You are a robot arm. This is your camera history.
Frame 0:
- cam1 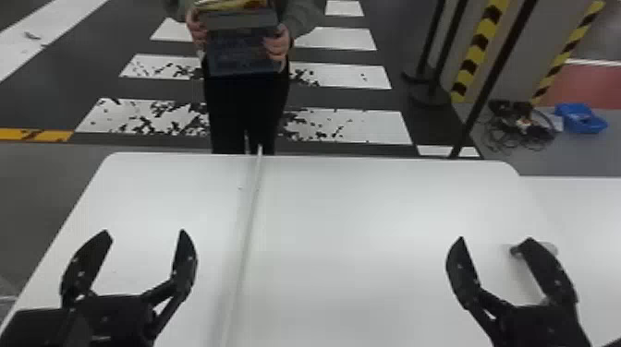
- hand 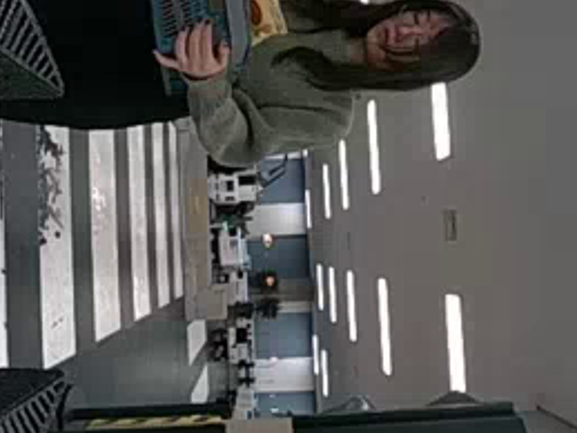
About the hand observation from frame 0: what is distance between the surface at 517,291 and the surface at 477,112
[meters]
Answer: 1.32 metres
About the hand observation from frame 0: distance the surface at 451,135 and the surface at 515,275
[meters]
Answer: 1.43 metres
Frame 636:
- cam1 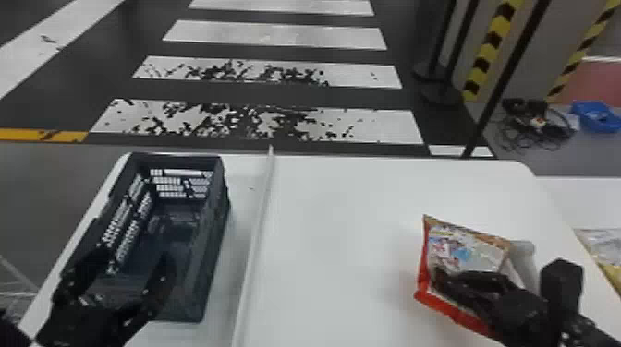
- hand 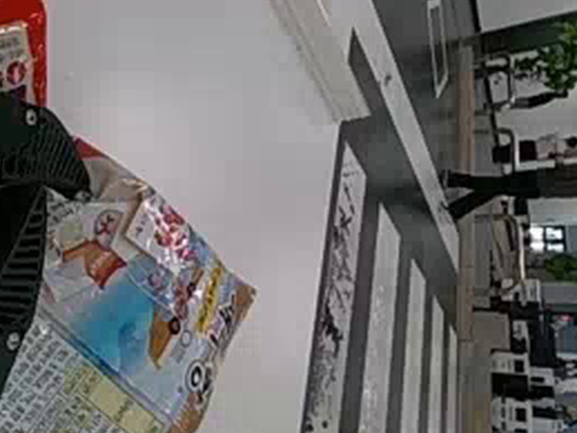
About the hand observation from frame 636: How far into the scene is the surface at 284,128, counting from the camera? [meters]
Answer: 0.53 metres
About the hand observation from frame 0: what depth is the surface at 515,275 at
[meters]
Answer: 3.22 metres
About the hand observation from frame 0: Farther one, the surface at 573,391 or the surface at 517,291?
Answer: the surface at 517,291
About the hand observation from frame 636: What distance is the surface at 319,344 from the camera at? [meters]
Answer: 2.42 metres
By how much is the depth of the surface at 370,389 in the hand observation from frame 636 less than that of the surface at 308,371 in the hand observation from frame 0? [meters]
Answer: 6.43 metres
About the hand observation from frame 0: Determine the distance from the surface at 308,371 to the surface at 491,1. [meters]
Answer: 7.63 metres
